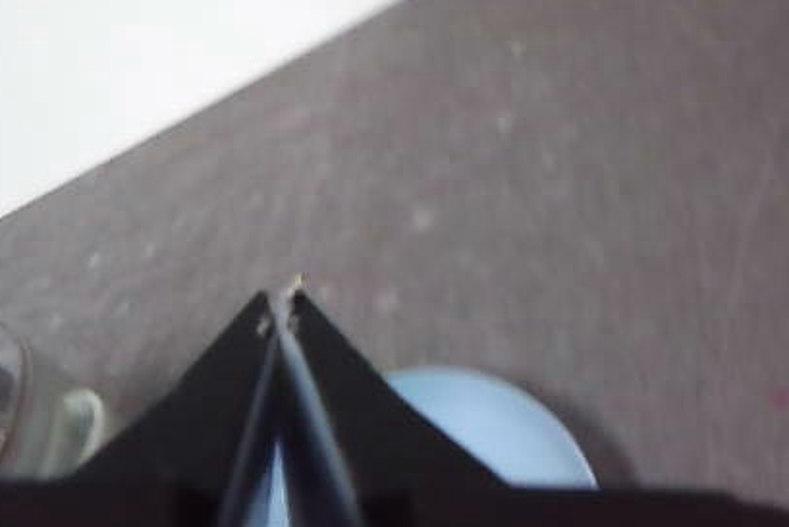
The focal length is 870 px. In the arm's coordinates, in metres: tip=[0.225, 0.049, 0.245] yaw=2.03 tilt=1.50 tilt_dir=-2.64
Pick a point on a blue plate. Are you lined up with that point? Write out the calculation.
Blue plate: pixel (487, 427)
Where the gripper would land if lowered vertically: below the picture
Error right in the picture ~ -0.025 m
Error up in the picture ~ 0.183 m
Picture right, in the arm's axes = (cos(yaw), sin(yaw)) = (cos(2.03), sin(2.03)) = (-0.443, 0.896)
Picture up, in the arm's axes = (-sin(yaw), cos(yaw)) = (-0.896, -0.443)
Move = error right * picture right + error up * picture up = -0.025 * (-0.443, 0.896) + 0.183 * (-0.896, -0.443) = (-0.153, -0.103) m
New position = tip + move = (0.225, 0.049) + (-0.153, -0.103) = (0.072, -0.054) m
Distance to move = sqrt((-0.153)**2 + (-0.103)**2) = 0.184 m
Lined up (within 0.02 m)? 0.184 >= 0.02, so no
